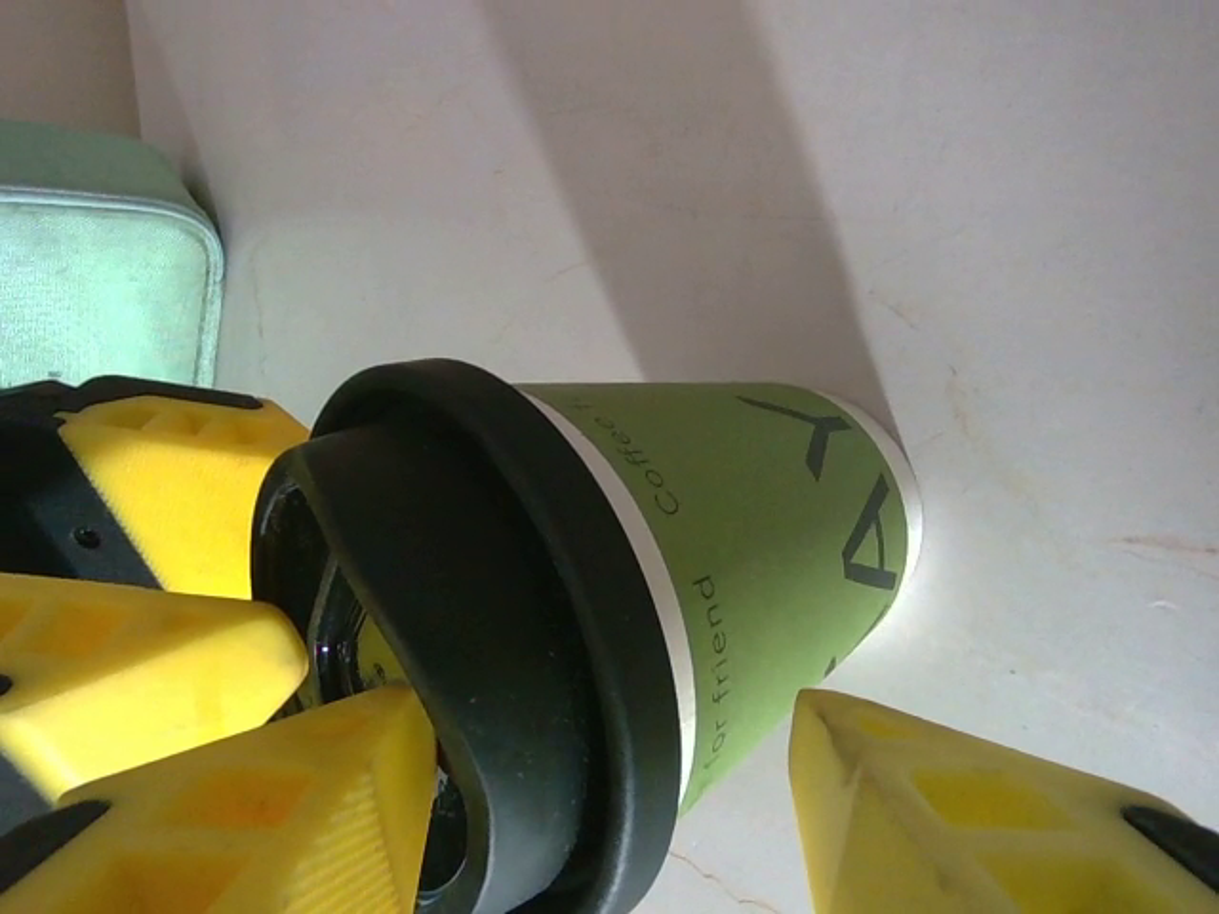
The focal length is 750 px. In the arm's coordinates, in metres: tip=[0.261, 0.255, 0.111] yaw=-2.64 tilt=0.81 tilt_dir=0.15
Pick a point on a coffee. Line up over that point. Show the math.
Coffee: at (762, 536)
Where the gripper would land: (616, 724)
Error right in the picture: about -0.001 m
Error up in the picture: about 0.017 m
Picture right, in the arm's axes = (cos(yaw), sin(yaw)) = (cos(-2.64), sin(-2.64)) = (-0.877, -0.481)
Picture up, in the arm's axes = (-sin(yaw), cos(yaw)) = (0.481, -0.877)
Move = error right * picture right + error up * picture up = -0.001 * (-0.877, -0.481) + 0.017 * (0.481, -0.877) = (0.009, -0.014) m
Target = tip + move = (0.261, 0.255) + (0.009, -0.014) = (0.270, 0.241) m
Length of the move = sqrt(0.009^2 + (-0.014)^2) = 0.017 m
Lined up before the move (within 0.02 m)? 0.017 < 0.02, so yes
